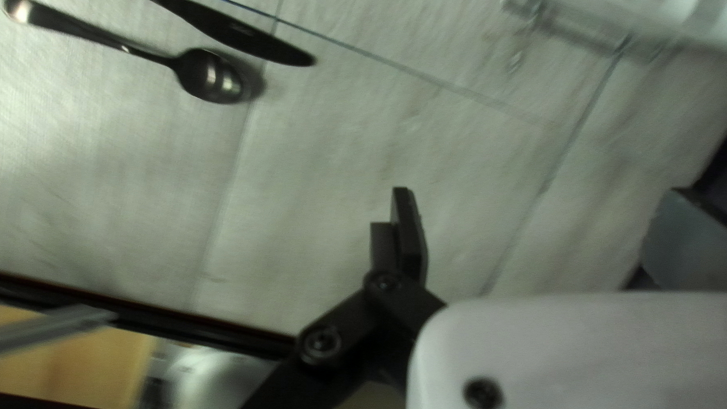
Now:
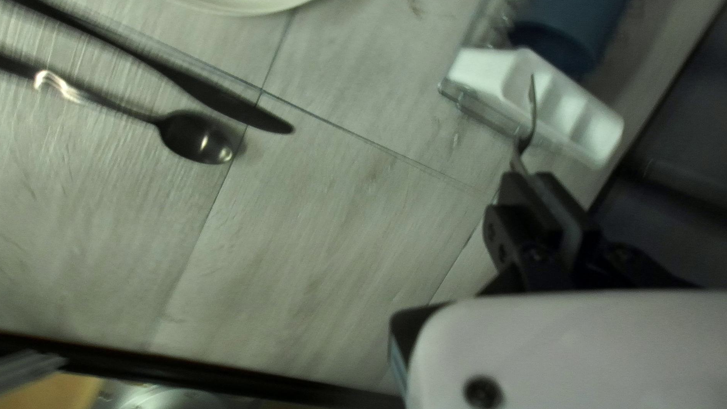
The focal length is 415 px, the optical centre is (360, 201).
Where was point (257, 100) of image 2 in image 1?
[272, 30]
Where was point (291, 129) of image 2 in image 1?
[312, 60]
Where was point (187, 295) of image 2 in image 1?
[225, 252]
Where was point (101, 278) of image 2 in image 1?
[141, 233]
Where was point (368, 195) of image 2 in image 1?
[410, 135]
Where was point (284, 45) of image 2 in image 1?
out of view
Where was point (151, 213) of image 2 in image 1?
[179, 163]
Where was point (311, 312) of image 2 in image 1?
[360, 276]
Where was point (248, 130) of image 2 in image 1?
[266, 65]
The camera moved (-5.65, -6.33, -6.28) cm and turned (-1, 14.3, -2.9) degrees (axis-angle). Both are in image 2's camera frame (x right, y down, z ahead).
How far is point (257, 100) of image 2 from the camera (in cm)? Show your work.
In image 1: (272, 30)
Lens distortion: small
Without the rotation = (272, 30) rotated by (1, -14.3, 2.9) degrees = (164, -2)
Shift in y = -2 - 100 = -102 px
Pixels from centre = -2 - 201 = -203 px
Depth = (focal length * move down - pixels from centre * move ahead) / shift = (415 * (-6.33) - (-203) * (-6.28)) / (-102) = (-2626.95 - 1274.84) / (-102) = -3901.79 / (-102) = 38.3 cm
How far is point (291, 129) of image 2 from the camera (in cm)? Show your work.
In image 1: (312, 60)
Lens distortion: small
Without the rotation = (312, 60) rotated by (1, -14.3, 2.9) degrees = (209, 38)
Shift in y = 38 - 129 = -91 px
Pixels from centre = 38 - 201 = -163 px
Depth = (focal length * move down - pixels from centre * move ahead) / shift = (415 * (-6.33) - (-163) * (-6.28)) / (-91) = (-2626.95 - 1023.64) / (-91) = -3650.59 / (-91) = 40.1 cm
